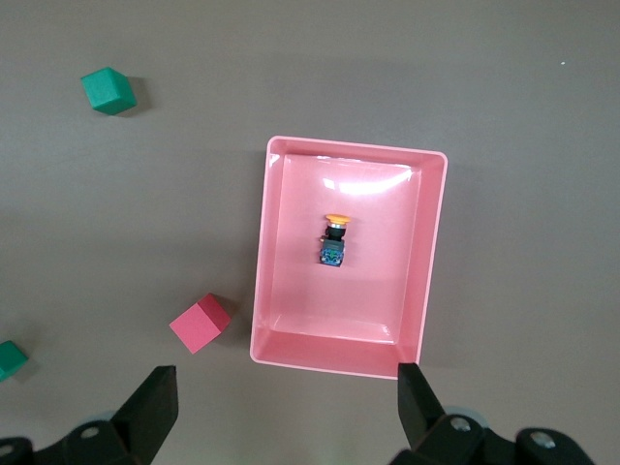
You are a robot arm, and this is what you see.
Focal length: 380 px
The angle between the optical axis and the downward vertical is 8 deg.
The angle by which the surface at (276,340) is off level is 86 deg.
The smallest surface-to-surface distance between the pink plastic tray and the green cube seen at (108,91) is 23.8 cm.
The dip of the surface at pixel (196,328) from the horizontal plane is 3 deg.
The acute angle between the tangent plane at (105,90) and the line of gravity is 89 deg.
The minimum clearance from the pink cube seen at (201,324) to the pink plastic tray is 5.6 cm.
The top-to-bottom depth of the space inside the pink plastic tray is 9.5 cm.
